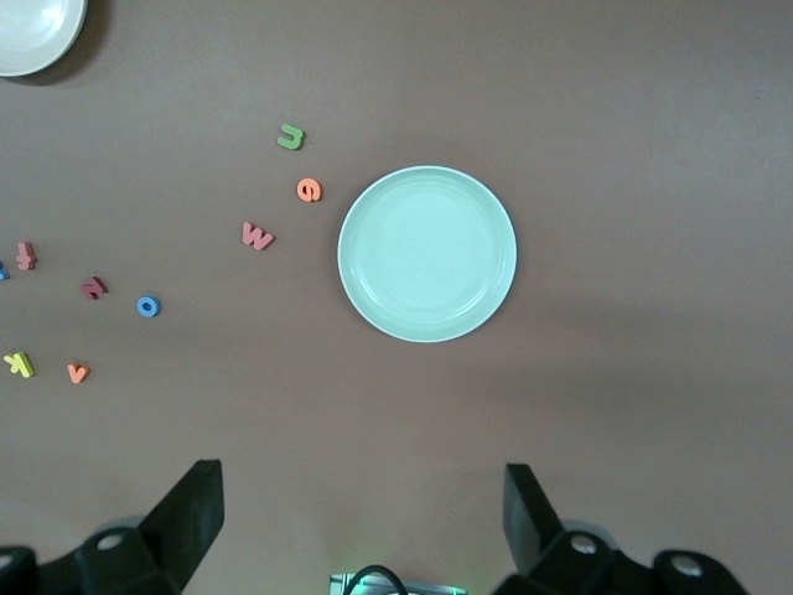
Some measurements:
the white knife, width I can't spot any white knife.
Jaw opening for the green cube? I can't see the green cube here.
